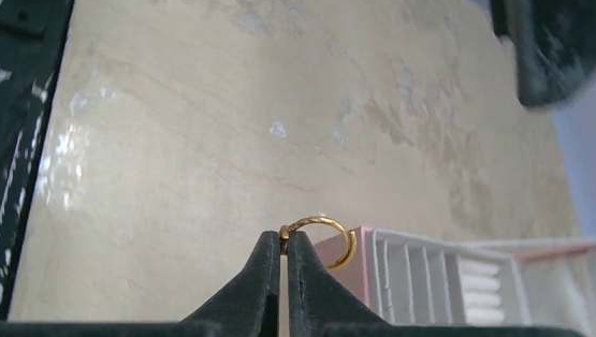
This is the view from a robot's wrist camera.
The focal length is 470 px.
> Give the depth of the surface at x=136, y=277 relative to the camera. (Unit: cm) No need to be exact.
Seen from the camera, the surface at x=136, y=277 lies at a depth of 30 centimeters.
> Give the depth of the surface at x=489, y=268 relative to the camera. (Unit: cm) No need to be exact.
Seen from the camera, the surface at x=489, y=268 lies at a depth of 40 centimeters.
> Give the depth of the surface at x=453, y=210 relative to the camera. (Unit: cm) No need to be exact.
Seen from the camera, the surface at x=453, y=210 lies at a depth of 52 centimeters.
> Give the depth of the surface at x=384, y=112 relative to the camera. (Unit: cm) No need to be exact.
Seen from the camera, the surface at x=384, y=112 lies at a depth of 51 centimeters.
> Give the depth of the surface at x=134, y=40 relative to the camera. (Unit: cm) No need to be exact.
Seen from the camera, the surface at x=134, y=40 lies at a depth of 37 centimeters.
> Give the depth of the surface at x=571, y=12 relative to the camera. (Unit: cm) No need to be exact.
Seen from the camera, the surface at x=571, y=12 lies at a depth of 12 centimeters.
